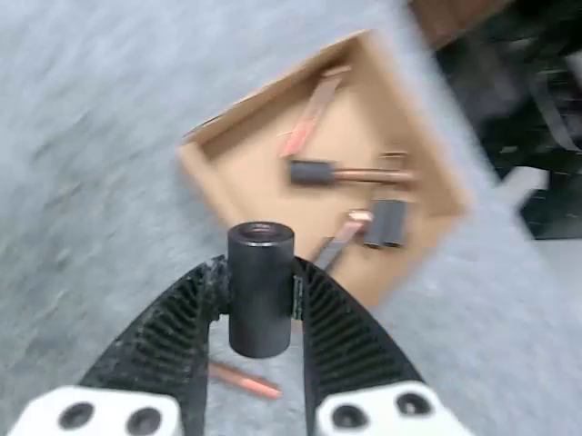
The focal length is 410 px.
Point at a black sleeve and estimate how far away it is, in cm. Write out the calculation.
Location: (261, 289)
Edge pixels: (260, 222), (260, 358)
Apparent span = 358 - 222 = 136 px
Real span ≈ 4.3 cm
Distance = focal length * real span / apparent span = 410 * 4.3 / 136 = 13.0 cm
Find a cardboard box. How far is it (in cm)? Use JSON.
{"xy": [205, 173], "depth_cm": 25.0}
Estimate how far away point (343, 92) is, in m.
0.316
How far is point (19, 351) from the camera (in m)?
0.232
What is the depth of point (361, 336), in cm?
9.7
